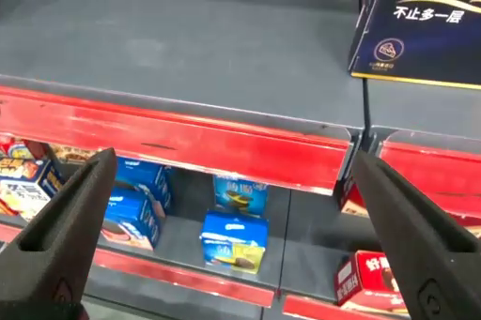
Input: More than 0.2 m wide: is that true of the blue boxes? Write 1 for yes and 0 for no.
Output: 0
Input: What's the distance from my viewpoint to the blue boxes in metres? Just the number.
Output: 0.477
